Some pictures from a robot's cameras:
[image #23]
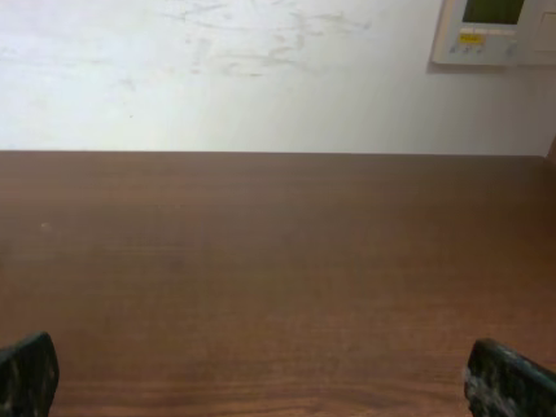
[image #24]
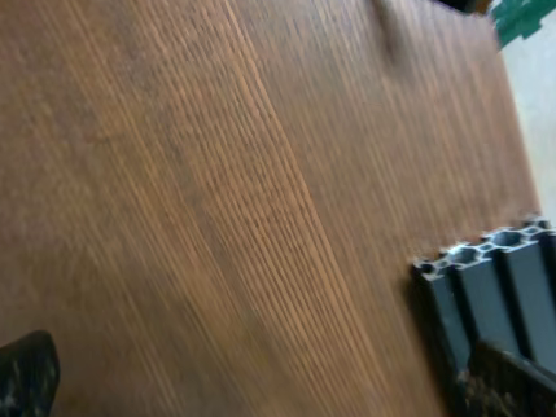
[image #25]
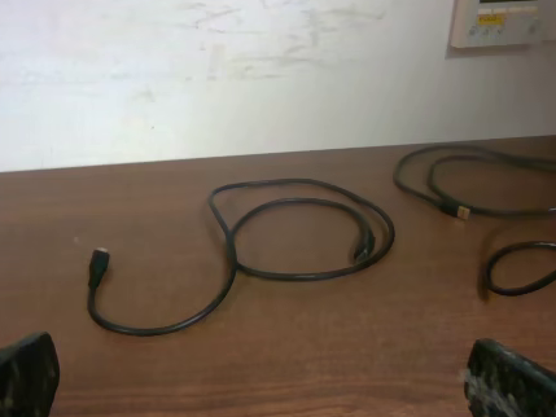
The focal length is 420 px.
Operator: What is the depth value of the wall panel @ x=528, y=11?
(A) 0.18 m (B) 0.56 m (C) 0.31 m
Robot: (B)
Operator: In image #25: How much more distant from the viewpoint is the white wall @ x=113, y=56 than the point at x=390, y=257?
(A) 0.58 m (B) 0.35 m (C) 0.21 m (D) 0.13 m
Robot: (D)
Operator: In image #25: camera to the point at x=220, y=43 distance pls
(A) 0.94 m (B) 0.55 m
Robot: (B)
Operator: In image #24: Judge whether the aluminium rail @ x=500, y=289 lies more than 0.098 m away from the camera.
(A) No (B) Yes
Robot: (B)
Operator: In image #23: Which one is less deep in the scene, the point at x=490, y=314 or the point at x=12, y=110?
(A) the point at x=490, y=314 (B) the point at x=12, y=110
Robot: (A)
